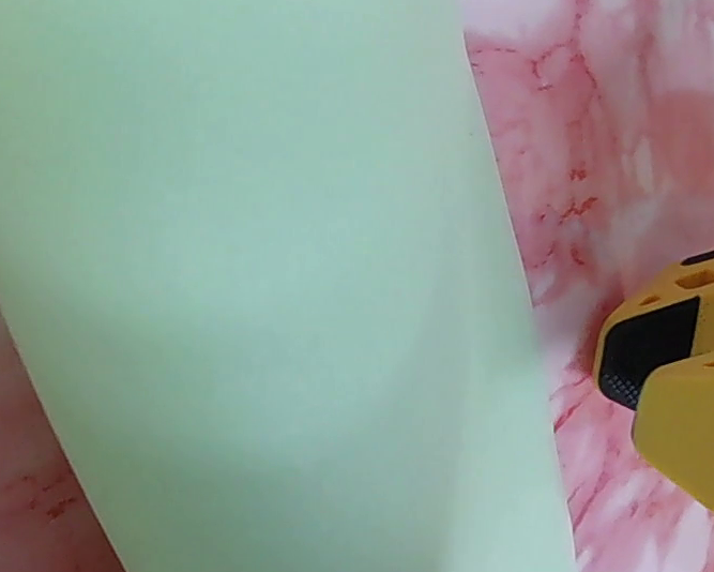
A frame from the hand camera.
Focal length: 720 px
sensor-to-point (713, 448) distance = 0.104 m
camera range to point (658, 341) = 0.139 m
point (638, 527)/point (130, 227) closer to camera = point (130, 227)
